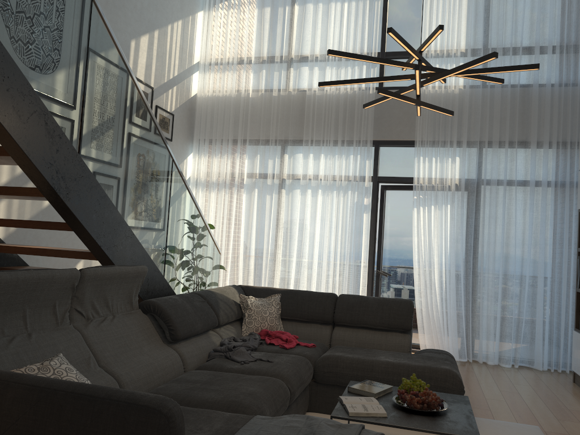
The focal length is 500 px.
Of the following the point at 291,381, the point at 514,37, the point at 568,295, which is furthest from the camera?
the point at 514,37

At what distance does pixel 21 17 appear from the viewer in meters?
2.34

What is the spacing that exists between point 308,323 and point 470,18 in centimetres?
393

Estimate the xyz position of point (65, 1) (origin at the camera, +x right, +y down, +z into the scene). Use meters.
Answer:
(-1.17, -1.12, 2.61)

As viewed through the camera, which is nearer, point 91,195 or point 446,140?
point 91,195

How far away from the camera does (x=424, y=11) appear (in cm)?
586

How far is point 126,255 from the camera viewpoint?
3173 millimetres

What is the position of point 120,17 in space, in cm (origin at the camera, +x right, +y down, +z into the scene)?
(-168, -198, 498)

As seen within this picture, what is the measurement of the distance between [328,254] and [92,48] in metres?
3.82

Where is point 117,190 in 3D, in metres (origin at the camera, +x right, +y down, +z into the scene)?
(-1.07, -0.17, 3.13)

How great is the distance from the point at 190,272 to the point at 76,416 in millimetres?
2539

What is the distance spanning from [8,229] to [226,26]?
12.9 ft

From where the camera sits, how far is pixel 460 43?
18.6 feet

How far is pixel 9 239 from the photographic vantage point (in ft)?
12.4

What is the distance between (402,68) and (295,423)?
2.14 meters

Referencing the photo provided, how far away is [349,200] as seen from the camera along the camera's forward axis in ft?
19.9

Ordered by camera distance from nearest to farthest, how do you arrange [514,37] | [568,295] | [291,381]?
[291,381], [568,295], [514,37]

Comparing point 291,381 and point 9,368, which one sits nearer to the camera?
point 9,368

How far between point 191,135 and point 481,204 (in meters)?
3.68

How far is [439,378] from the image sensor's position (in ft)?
10.8

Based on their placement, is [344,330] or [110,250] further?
[344,330]

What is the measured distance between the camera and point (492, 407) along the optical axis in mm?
3928

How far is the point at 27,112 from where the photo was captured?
2342mm
